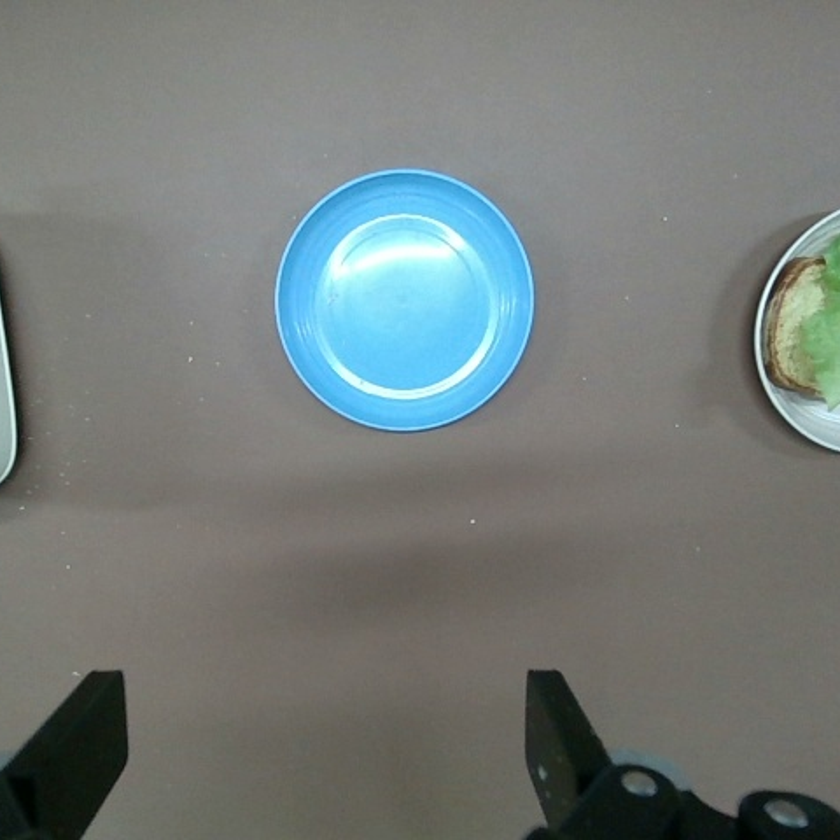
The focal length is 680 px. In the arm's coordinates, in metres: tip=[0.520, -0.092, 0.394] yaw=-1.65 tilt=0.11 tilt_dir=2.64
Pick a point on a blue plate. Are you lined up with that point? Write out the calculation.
Blue plate: at (406, 279)
Where the gripper would land: (381, 413)
Gap right in the picture ~ 0.021 m
Gap up in the picture ~ 0.105 m
Picture right, in the arm's axes = (cos(yaw), sin(yaw)) = (cos(-1.65), sin(-1.65)) = (-0.079, -0.997)
Picture up, in the arm's axes = (-sin(yaw), cos(yaw)) = (0.997, -0.079)
Move = gap right * picture right + gap up * picture up = 0.021 * (-0.079, -0.997) + 0.105 * (0.997, -0.079) = (0.103, -0.029) m
New position = tip + move = (0.520, -0.092) + (0.103, -0.029) = (0.623, -0.121) m
Distance to move = sqrt(0.103**2 + (-0.029)**2) = 0.107 m
Lined up (within 0.02 m)? 0.107 >= 0.02, so no
